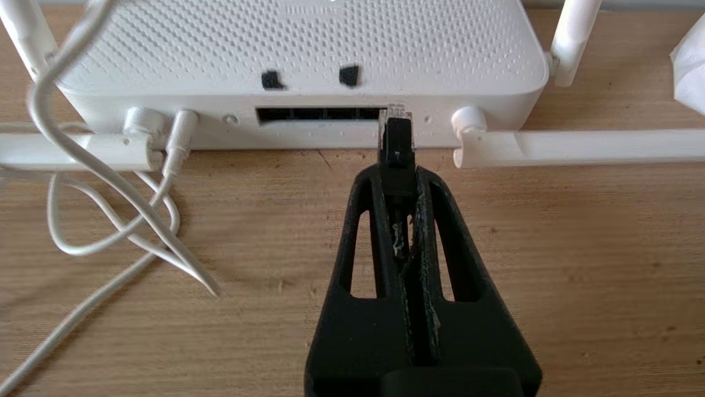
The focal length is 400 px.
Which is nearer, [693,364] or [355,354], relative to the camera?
[355,354]

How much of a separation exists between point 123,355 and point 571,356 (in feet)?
0.48

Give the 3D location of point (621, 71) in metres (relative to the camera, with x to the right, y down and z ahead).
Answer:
(0.144, -0.068, 0.208)

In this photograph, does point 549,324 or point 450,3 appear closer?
point 549,324

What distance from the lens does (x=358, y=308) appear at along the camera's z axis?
0.260ft

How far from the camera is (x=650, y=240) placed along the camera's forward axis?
15.2 cm

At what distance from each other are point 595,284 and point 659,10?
0.664 feet

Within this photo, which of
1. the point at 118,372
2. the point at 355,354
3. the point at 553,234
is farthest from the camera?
the point at 553,234

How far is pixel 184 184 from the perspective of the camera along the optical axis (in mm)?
164

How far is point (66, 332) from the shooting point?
0.13 m

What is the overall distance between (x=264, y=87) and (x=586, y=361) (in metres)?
0.14

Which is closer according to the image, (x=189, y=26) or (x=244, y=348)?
(x=244, y=348)

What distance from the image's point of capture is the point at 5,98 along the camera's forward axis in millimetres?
187

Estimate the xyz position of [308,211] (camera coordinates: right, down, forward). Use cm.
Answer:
(-1.7, 0.5, 15.7)

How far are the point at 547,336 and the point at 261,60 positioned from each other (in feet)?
0.47

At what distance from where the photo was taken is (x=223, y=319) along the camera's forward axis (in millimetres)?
135

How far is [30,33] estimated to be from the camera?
157mm

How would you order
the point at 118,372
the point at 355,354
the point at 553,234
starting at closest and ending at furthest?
the point at 355,354 → the point at 118,372 → the point at 553,234

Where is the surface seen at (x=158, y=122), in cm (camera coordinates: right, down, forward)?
(-7.3, -2.9, 15.4)

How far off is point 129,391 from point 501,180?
153 mm

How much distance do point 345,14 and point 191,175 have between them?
9.2 centimetres

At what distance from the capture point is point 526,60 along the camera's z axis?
15.8cm

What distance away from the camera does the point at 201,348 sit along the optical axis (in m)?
0.13
